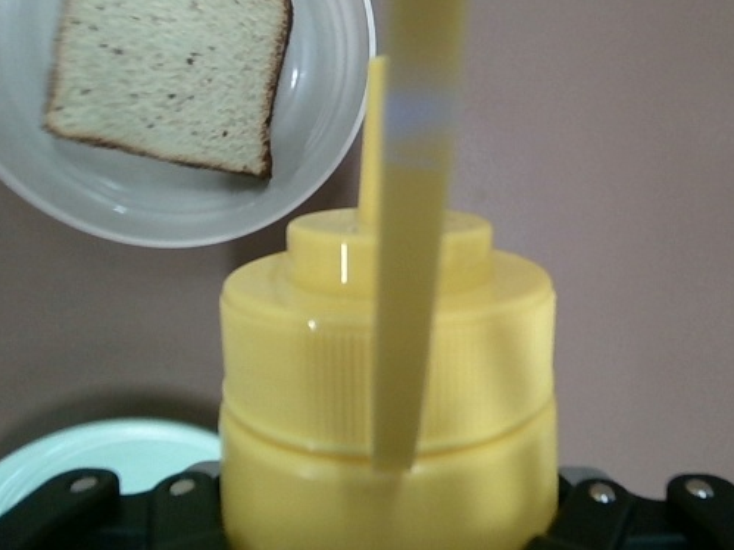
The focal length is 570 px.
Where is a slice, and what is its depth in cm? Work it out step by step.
Location: (174, 28)
Edge pixels: (67, 2), (287, 37)
Size in pixels = √((287 - 67)² + (37 - 2)²) = 223 px
Actual size ≈ 10.3 cm
Depth = focal length × actual size / size in pixels = 570 × 10.3 / 223 = 26.3 cm
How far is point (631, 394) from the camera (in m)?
0.370
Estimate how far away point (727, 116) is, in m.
0.355
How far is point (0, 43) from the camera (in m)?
0.268
